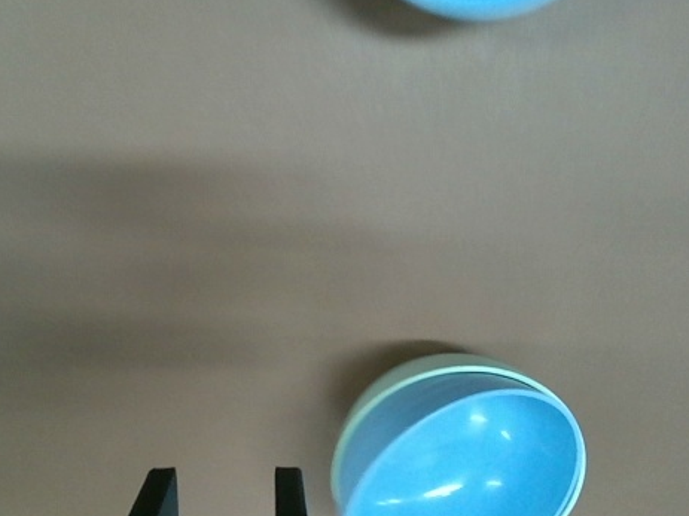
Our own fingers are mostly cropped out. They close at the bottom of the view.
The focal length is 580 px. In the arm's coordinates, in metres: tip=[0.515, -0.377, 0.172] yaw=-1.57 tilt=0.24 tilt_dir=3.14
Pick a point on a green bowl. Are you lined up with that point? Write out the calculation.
Green bowl: at (365, 434)
Going straight down, the gripper lands at: (243, 290)
Offset right in the image ≈ 0.062 m
Offset up in the image ≈ -0.056 m
Image right, in the arm's axes = (cos(yaw), sin(yaw)) = (cos(-1.57), sin(-1.57)) = (0.001, -1.000)
Image up, in the arm's axes = (-sin(yaw), cos(yaw)) = (1.000, 0.001)
Move = offset right × image right + offset up × image up = 0.062 × (0.001, -1.000) + (-0.056) × (1.000, 0.001) = (-0.056, -0.062) m
New position = tip + move = (0.515, -0.377) + (-0.056, -0.062) = (0.459, -0.439) m
Length of the move = √((-0.056)² + (-0.062)²) = 0.084 m
Lined up (within 0.02 m)? 0.084 ≥ 0.02, so no
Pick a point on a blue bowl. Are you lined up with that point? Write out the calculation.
Blue bowl: at (466, 478)
Going straight down, the gripper lands at: (243, 290)
Offset right in the image ≈ 0.129 m
Offset up in the image ≈ -0.109 m
Image right, in the arm's axes = (cos(yaw), sin(yaw)) = (cos(-1.57), sin(-1.57)) = (0.001, -1.000)
Image up, in the arm's axes = (-sin(yaw), cos(yaw)) = (1.000, 0.001)
Move = offset right × image right + offset up × image up = 0.129 × (0.001, -1.000) + (-0.109) × (1.000, 0.001) = (-0.109, -0.129) m
New position = tip + move = (0.515, -0.377) + (-0.109, -0.129) = (0.406, -0.506) m
Length of the move = √((-0.109)² + (-0.129)²) = 0.169 m
Lined up (within 0.02 m)? 0.169 ≥ 0.02, so no
